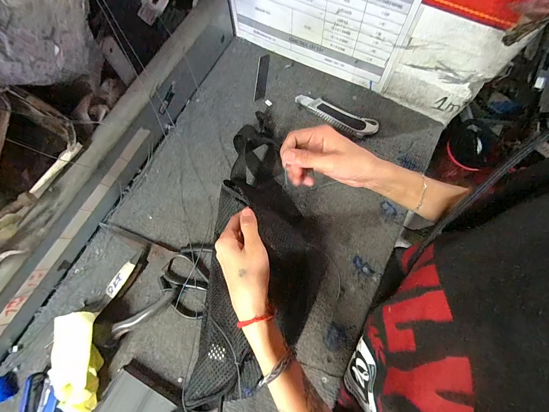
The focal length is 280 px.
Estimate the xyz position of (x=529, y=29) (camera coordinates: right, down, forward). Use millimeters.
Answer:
(279, -193, 303)

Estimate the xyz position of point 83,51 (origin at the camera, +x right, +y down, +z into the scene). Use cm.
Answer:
(-24.0, -19.4, 34.8)

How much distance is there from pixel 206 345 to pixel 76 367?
0.168m

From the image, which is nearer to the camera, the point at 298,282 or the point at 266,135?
the point at 298,282

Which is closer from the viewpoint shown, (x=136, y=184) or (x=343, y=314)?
(x=343, y=314)

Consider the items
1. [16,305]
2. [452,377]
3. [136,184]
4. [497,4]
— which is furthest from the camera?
[136,184]

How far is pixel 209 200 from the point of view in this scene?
441 mm

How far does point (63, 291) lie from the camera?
399 millimetres

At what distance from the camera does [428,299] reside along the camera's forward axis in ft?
0.739

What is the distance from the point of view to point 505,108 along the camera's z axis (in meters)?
1.102

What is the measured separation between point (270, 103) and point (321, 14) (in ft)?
0.501

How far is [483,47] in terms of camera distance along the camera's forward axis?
1.143 feet

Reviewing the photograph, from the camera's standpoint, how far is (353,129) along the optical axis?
46.1 cm

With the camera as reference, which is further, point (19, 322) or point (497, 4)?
point (19, 322)

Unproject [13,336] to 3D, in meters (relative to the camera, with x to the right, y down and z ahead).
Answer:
(-0.352, 0.176, 0.373)

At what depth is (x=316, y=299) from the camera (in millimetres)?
396

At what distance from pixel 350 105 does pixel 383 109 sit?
0.056 meters

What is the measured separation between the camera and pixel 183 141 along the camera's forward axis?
1.561 ft

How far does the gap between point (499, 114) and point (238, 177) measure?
1.270 meters

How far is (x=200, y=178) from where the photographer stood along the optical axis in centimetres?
45.6

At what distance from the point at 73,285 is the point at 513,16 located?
651 millimetres

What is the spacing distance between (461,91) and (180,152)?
1.465 feet

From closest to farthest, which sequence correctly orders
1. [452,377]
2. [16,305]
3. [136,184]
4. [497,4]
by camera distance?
[452,377]
[497,4]
[16,305]
[136,184]
